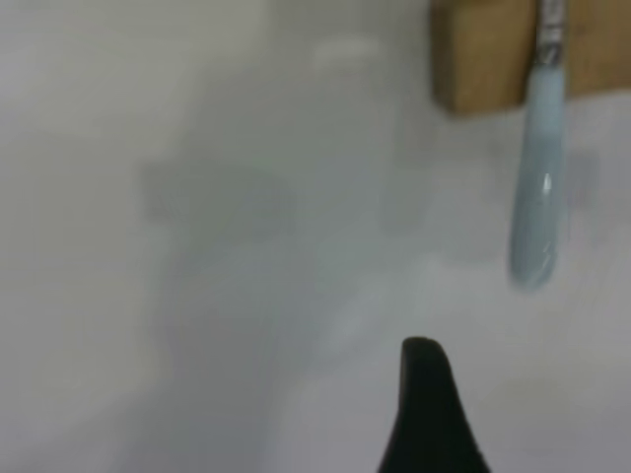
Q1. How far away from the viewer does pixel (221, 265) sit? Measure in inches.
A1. Approximately 9 in

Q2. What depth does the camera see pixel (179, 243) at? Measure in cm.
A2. Approximately 22 cm

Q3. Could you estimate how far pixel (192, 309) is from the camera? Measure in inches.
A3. Approximately 9 in

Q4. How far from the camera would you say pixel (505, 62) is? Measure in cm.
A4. Approximately 17 cm

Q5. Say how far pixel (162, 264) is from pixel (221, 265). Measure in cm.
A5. Approximately 2 cm

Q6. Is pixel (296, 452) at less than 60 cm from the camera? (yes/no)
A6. Yes

